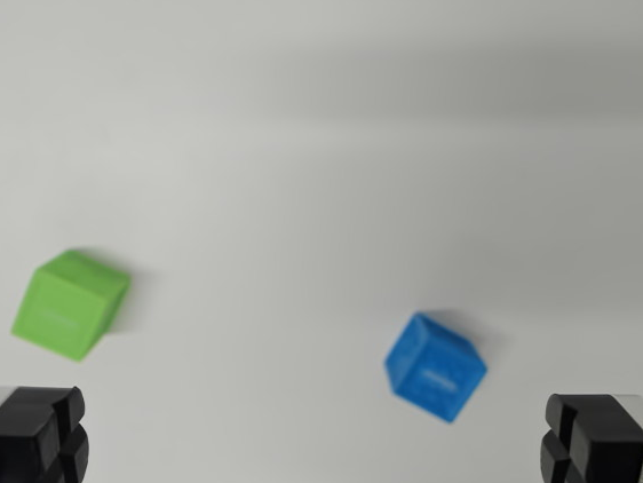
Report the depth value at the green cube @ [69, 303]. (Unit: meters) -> About 0.410 meters from the camera.
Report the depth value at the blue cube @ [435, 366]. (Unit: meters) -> About 0.431 meters from the camera.
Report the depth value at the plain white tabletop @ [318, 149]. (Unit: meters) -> About 0.445 meters from the camera.
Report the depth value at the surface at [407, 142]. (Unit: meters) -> About 0.444 meters from the camera.
